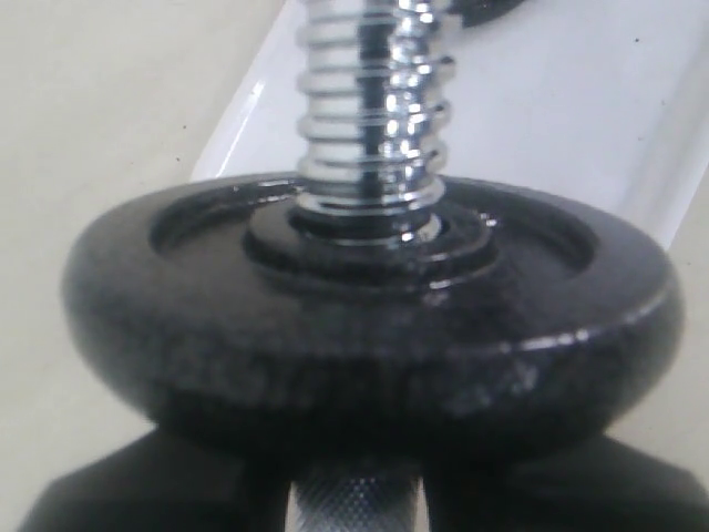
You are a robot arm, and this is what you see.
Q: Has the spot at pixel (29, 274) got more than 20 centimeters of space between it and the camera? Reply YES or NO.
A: YES
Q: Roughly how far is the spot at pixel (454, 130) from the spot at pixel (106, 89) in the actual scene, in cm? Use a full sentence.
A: The distance from the spot at pixel (454, 130) to the spot at pixel (106, 89) is 21 centimeters.
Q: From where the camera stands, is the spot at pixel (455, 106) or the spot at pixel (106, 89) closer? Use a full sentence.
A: Comparing how far the spot at pixel (455, 106) and the spot at pixel (106, 89) are from the camera, the nearer is the spot at pixel (455, 106).
